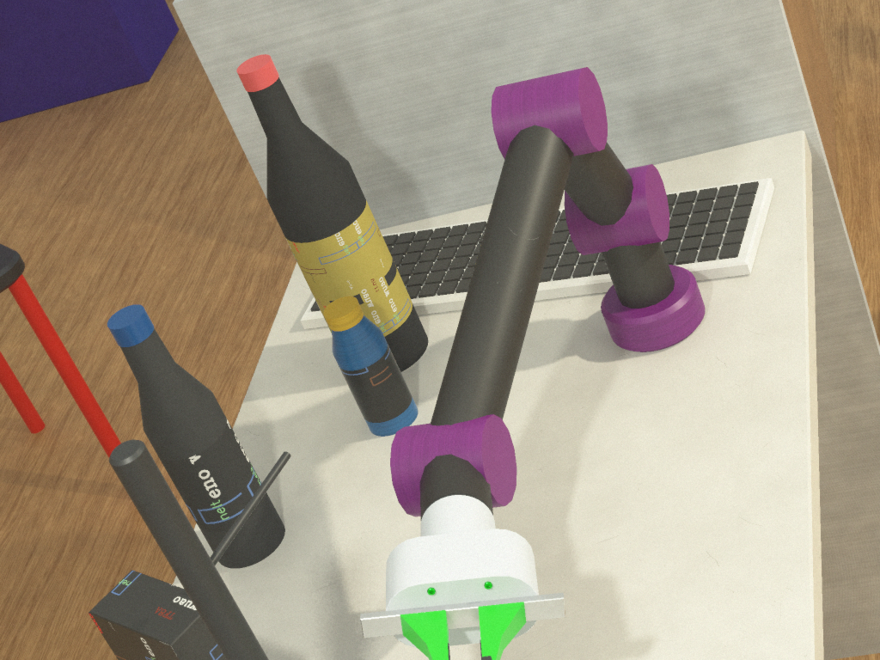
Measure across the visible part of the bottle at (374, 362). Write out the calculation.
Actual size ≈ 4.3 cm
Edge pixels: (344, 376), (392, 354)
Apparent size = √((392 - 344)² + (376 - 354)²) = 53 px
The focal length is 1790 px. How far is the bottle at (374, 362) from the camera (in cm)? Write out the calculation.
Depth = focal length × actual size / apparent size = 1790 × 4.3 / 53 = 145.2 cm
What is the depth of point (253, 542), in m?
1.412
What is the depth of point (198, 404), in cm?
135.6
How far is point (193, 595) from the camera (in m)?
1.003
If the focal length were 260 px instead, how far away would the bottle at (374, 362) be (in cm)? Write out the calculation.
Depth = focal length × actual size / apparent size = 260 × 4.3 / 53 = 21.1 cm
